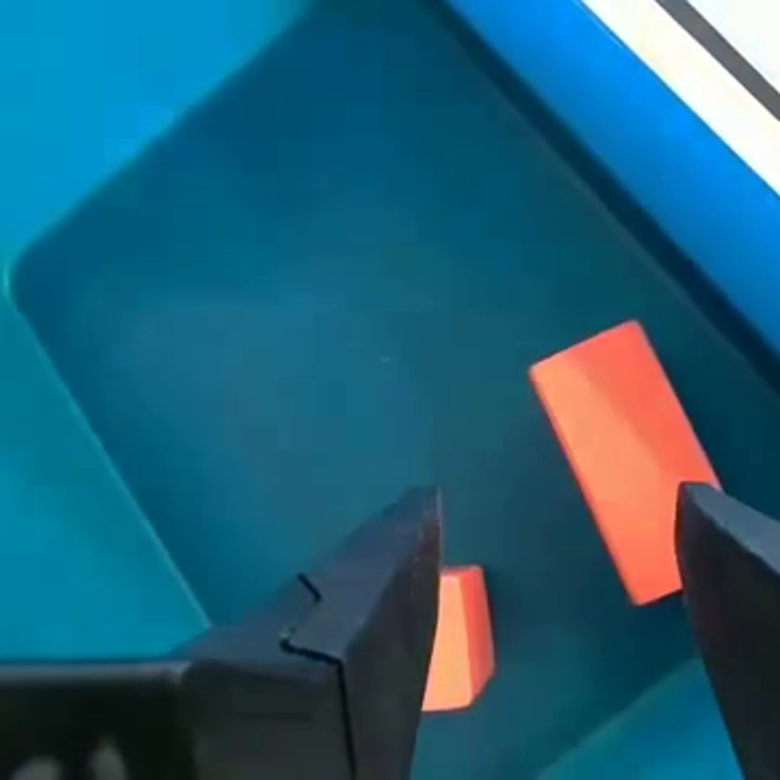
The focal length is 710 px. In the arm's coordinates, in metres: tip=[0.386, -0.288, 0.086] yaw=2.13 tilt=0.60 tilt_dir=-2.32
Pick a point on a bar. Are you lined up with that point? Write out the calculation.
Bar: pixel (622, 456)
Where the gripper would land if lowered straight down: (591, 529)
Error right in the picture ≈ 0.010 m
Error up in the picture ≈ 0.016 m
Picture right, in the arm's axes = (cos(yaw), sin(yaw)) = (cos(2.13), sin(2.13)) = (-0.531, 0.848)
Picture up, in the arm's axes = (-sin(yaw), cos(yaw)) = (-0.848, -0.531)
Move = error right × picture right + error up × picture up = 0.010 × (-0.531, 0.848) + 0.016 × (-0.848, -0.531) = (-0.019, 0.000) m
New position = tip + move = (0.386, -0.288) + (-0.019, 0.000) = (0.367, -0.288) m
Length of the move = √((-0.019)² + 0.000²) = 0.019 m
Lined up (within 0.02 m)? 0.019 < 0.02, so yes
